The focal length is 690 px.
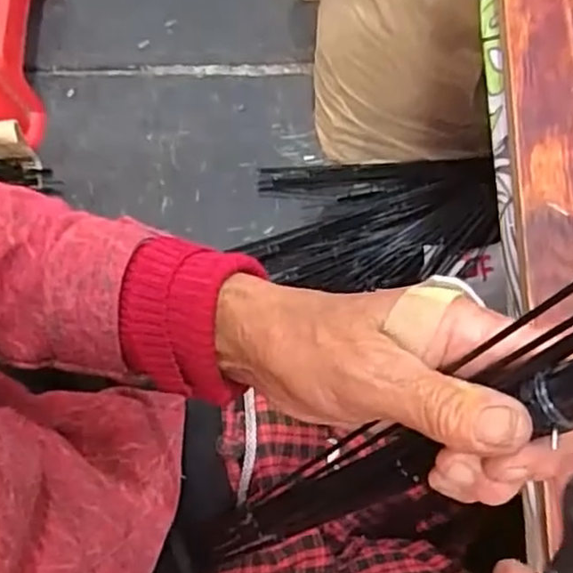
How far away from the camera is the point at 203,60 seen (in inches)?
54.51

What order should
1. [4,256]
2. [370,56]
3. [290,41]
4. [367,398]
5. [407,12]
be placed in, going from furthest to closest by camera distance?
[290,41] → [370,56] → [407,12] → [4,256] → [367,398]

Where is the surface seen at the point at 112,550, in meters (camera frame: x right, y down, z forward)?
(-0.093, 0.141, 0.361)

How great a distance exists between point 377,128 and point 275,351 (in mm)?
967

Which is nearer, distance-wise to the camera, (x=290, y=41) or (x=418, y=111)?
(x=418, y=111)

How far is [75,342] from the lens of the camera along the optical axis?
12.63 inches

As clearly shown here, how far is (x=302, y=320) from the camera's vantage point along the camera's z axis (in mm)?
259

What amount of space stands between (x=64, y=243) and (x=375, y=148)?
0.957 metres

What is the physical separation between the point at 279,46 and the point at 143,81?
316 millimetres

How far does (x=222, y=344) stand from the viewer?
286mm

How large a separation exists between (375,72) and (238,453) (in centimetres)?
74.9

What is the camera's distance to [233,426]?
50.2 cm

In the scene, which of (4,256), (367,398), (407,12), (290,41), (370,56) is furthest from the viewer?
(290,41)

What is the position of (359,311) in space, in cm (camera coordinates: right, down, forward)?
(2.7, 1.0, 25.1)

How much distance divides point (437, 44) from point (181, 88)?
57.8cm

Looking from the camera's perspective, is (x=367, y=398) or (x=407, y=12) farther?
(x=407, y=12)

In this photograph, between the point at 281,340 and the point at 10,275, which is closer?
the point at 281,340

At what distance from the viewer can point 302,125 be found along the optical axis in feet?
4.286

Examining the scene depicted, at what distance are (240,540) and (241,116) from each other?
965 millimetres

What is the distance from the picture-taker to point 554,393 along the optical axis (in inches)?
8.57

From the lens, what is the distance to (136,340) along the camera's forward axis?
30.2 cm

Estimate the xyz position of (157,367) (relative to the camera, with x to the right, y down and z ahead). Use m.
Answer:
(-0.056, 0.036, 0.304)

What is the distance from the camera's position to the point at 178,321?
288 mm
